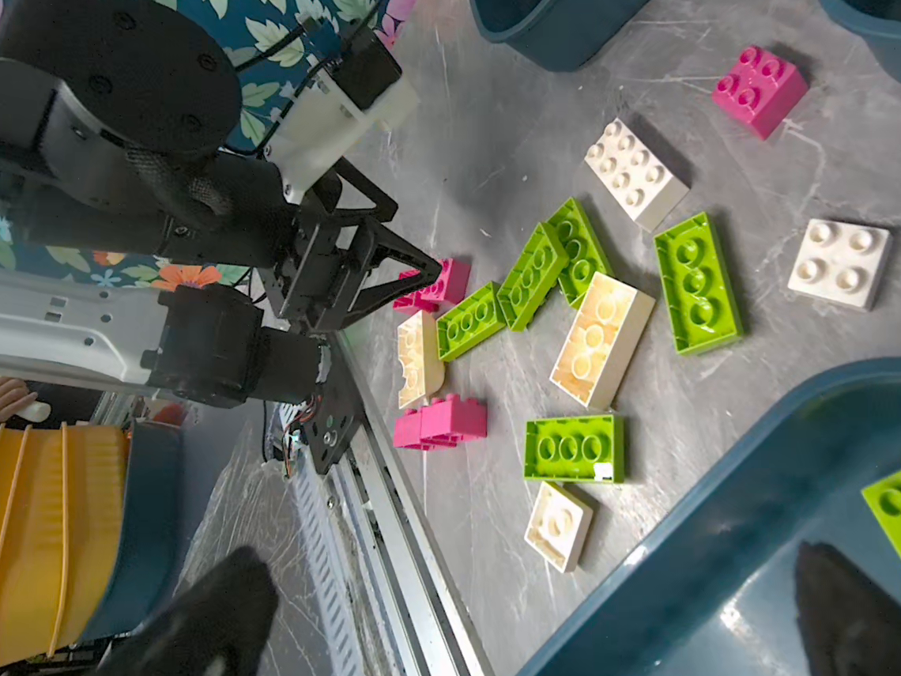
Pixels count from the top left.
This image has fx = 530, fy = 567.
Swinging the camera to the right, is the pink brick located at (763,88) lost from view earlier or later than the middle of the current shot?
Later
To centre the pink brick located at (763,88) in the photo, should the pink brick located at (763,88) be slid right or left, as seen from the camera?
Left
